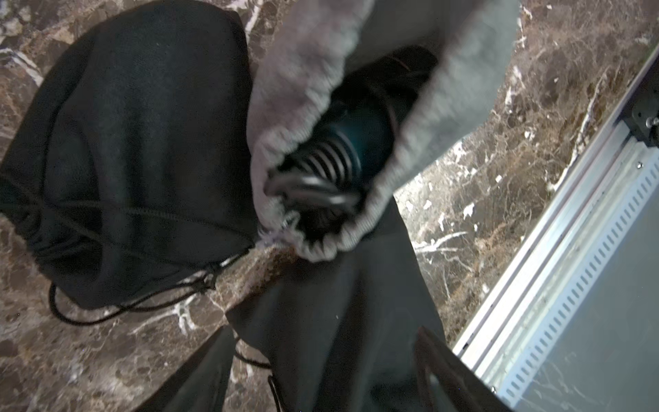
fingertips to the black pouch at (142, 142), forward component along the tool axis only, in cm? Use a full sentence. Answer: The forward distance from the fingertips along the approach axis to the black pouch at (142, 142) is 8.0 centimetres.
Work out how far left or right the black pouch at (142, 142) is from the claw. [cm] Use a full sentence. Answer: The left/right displacement of the black pouch at (142, 142) relative to the tool tip is 10.9 centimetres left.
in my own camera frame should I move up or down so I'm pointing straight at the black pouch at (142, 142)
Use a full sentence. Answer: Seen from the hand camera, aiming at the black pouch at (142, 142) calls for a shift up.
